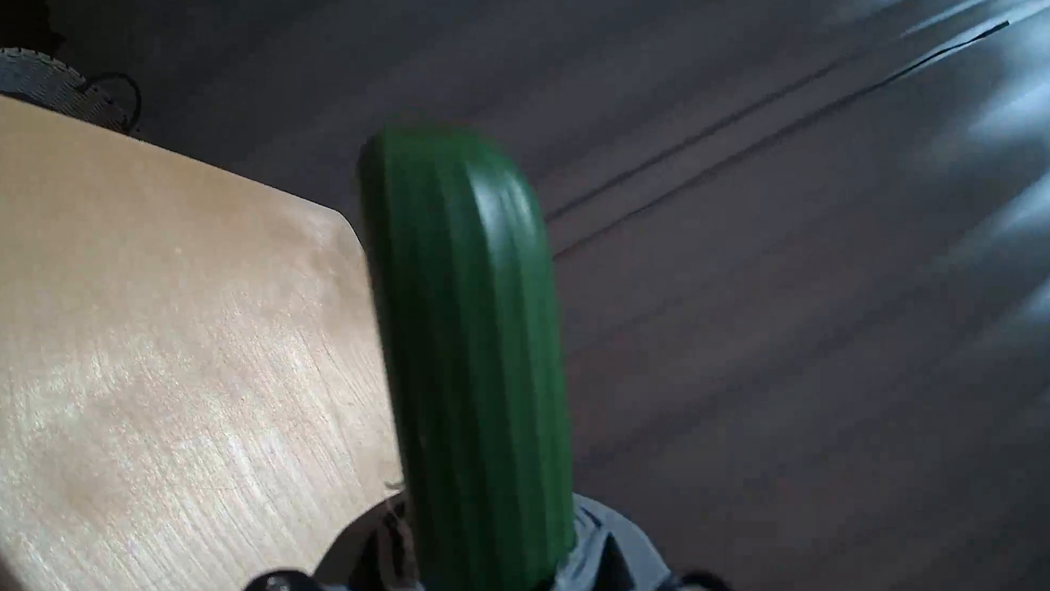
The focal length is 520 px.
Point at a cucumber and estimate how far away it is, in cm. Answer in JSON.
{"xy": [473, 366], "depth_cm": 7.4}
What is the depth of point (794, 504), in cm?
110.7
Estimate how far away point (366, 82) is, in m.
1.10
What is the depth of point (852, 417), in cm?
108.7
